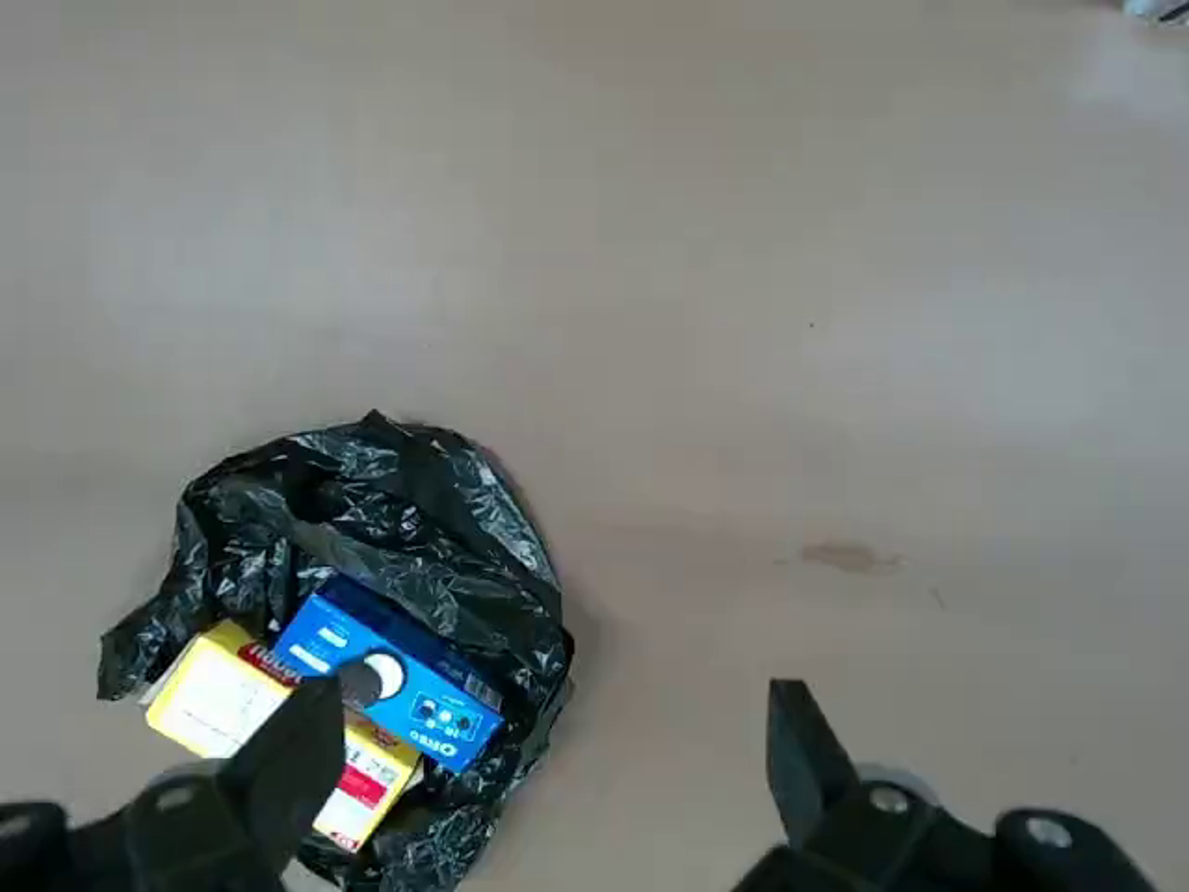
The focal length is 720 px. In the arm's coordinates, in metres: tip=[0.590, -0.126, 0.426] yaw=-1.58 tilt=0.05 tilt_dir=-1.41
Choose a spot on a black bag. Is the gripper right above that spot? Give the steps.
Black bag: at (385, 502)
Spot straight below the gripper: (570, 456)
Gap right in the image ≈ -0.127 m
Gap up in the image ≈ -0.021 m
Image right, in the arm's axes = (cos(yaw), sin(yaw)) = (cos(-1.58), sin(-1.58)) = (-0.009, -1.000)
Image up, in the arm's axes = (-sin(yaw), cos(yaw)) = (1.000, -0.009)
Move = gap right × image right + gap up × image up = -0.127 × (-0.009, -1.000) + (-0.021) × (1.000, -0.009) = (-0.020, 0.127) m
Target = tip + move = (0.590, -0.126) + (-0.020, 0.127) = (0.570, 0.001) m
Length of the move = √((-0.020)² + 0.127²) = 0.129 m
Lined up (within 0.02 m)? 0.129 ≥ 0.02, so no
